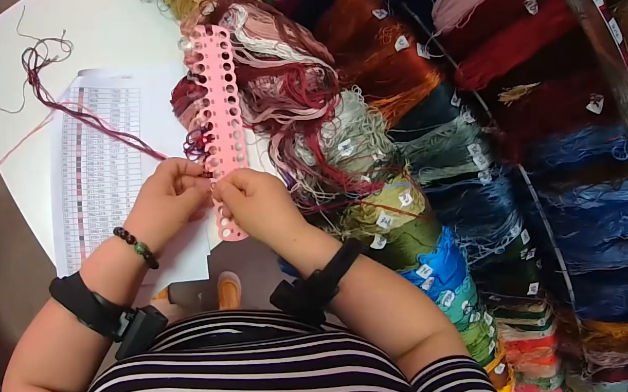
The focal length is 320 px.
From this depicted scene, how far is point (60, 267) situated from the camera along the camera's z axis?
301mm

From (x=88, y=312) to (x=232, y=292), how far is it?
1.043 m

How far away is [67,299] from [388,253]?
39.8 cm

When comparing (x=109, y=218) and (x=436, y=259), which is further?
(x=436, y=259)

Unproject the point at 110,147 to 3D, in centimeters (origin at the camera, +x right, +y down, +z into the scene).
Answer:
(-26.7, -6.6, 35.5)

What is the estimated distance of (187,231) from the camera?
381 millimetres

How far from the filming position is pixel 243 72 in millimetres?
394

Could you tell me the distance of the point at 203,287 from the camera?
4.138ft

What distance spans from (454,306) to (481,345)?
0.125m

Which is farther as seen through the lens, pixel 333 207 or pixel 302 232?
pixel 333 207

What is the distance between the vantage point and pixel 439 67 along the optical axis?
17.18 inches

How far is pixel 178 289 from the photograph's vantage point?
120.2cm

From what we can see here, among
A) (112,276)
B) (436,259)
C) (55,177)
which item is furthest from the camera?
(436,259)

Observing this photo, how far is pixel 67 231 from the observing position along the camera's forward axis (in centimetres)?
31.3

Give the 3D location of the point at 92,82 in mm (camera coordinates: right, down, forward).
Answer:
(-303, -164, 343)

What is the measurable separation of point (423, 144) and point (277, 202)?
0.302 m

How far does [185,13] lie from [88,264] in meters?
0.364

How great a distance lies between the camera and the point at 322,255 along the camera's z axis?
1.101ft

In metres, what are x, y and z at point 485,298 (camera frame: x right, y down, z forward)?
(0.385, 0.217, 0.594)

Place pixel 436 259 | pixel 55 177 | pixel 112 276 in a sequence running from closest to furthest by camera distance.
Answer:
pixel 112 276
pixel 55 177
pixel 436 259

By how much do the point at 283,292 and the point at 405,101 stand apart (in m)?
0.349

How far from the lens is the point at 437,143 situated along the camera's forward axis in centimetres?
49.2
